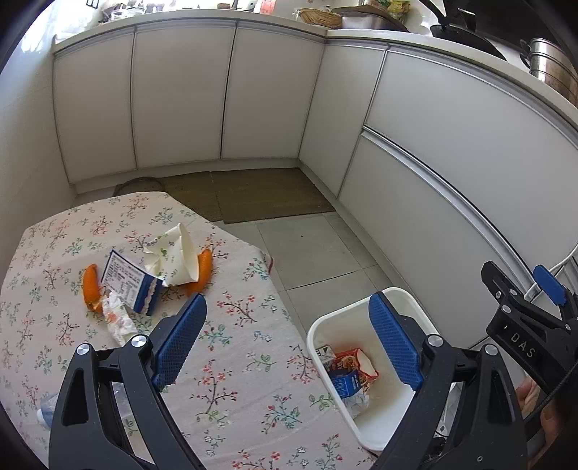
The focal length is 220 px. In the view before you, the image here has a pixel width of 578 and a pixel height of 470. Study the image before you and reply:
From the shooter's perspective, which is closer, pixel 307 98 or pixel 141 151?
pixel 141 151

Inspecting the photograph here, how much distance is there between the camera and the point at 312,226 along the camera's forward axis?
87.4 centimetres

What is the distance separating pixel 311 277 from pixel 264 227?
26.1 cm

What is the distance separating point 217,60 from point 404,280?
41.00 inches

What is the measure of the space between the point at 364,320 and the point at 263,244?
1.487 ft

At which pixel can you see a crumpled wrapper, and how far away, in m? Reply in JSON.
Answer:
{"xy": [117, 322], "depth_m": 0.202}

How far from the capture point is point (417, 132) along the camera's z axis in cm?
49.2

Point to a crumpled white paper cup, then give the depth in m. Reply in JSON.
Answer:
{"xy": [177, 257], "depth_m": 0.267}

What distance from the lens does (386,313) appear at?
90 millimetres

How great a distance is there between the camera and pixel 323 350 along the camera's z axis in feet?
1.311

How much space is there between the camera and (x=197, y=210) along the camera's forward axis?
81.1 centimetres

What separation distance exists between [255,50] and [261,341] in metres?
0.969

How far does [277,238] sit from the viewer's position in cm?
78.9

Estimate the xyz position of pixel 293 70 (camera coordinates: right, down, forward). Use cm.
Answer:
(2.0, -72.3, 77.6)

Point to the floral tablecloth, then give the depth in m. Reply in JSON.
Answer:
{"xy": [235, 380], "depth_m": 0.218}

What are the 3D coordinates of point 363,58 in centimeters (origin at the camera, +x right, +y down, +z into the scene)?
(26.6, -63.0, 57.1)

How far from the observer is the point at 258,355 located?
0.247 m

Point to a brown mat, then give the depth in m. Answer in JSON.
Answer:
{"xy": [253, 195], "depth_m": 0.944}

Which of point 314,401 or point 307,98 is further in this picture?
point 307,98

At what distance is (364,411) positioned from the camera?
1.244 feet
